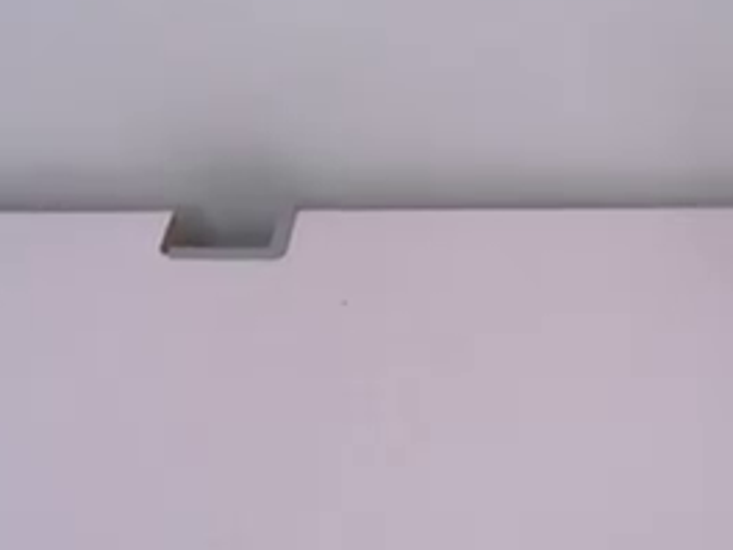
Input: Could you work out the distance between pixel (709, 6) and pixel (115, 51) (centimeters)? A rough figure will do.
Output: 27 cm.
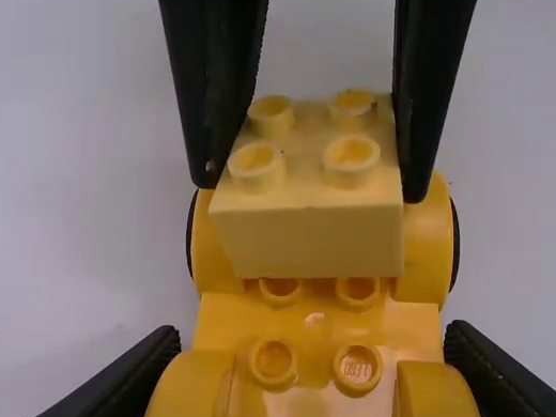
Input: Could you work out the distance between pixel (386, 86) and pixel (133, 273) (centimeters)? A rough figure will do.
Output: 11 cm.
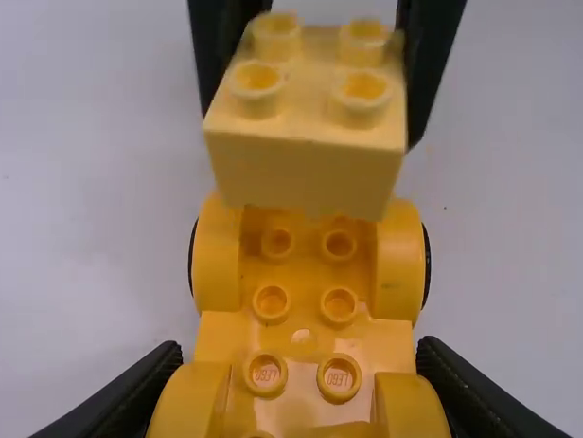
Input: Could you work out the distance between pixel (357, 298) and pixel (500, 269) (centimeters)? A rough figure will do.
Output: 6 cm.
